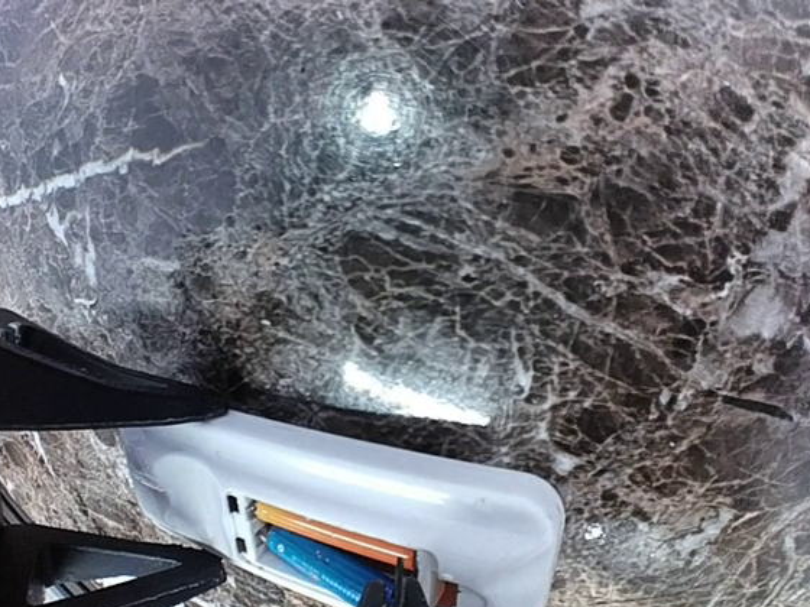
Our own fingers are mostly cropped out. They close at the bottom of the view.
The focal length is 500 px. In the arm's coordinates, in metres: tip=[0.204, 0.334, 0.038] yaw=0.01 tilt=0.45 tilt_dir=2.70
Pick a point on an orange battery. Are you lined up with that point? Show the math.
Orange battery: pixel (379, 549)
Going straight down, the gripper lands at: (437, 529)
Error right in the image ~ -0.007 m
Error up in the image ~ 0.005 m, ignoring height (the point only appears below the landing spot because of the viewpoint)
Image right, in the arm's axes = (cos(yaw), sin(yaw)) = (cos(0.01), sin(0.01)) = (1.000, 0.010)
Image up, in the arm's axes = (-sin(yaw), cos(yaw)) = (-0.010, 1.000)
Move = error right * image right + error up * image up = -0.007 * (1.000, 0.010) + 0.005 * (-0.010, 1.000) = (-0.007, 0.005) m
New position = tip + move = (0.204, 0.334) + (-0.007, 0.005) = (0.197, 0.339) m
Length of the move = sqrt((-0.007)**2 + 0.005**2) = 0.009 m
Lined up (within 0.02 m)? 0.009 < 0.02, so yes
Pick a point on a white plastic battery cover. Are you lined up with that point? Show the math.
White plastic battery cover: pixel (488, 523)
Going straight down, the gripper lands at: (437, 529)
Error right in the image ~ 0.016 m
Error up in the image ~ 0.017 m
Image right, in the arm's axes = (cos(yaw), sin(yaw)) = (cos(0.01), sin(0.01)) = (1.000, 0.010)
Image up, in the arm's axes = (-sin(yaw), cos(yaw)) = (-0.010, 1.000)
Move = error right * image right + error up * image up = 0.016 * (1.000, 0.010) + 0.017 * (-0.010, 1.000) = (0.016, 0.017) m
New position = tip + move = (0.204, 0.334) + (0.016, 0.017) = (0.220, 0.351) m
Length of the move = sqrt(0.016**2 + 0.017**2) = 0.023 m
Lined up (within 0.02 m)? 0.023 >= 0.02, so no
